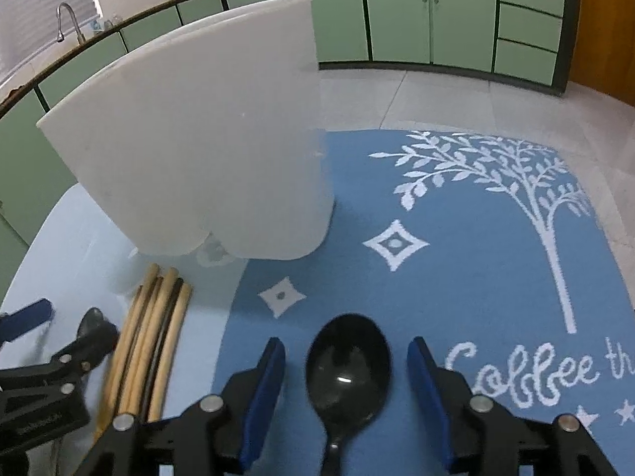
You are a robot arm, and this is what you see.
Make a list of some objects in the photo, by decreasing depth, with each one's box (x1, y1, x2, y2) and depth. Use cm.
wooden chopstick: [94, 264, 159, 442]; 12.6 cm
wooden chopstick: [146, 282, 192, 422]; 11.7 cm

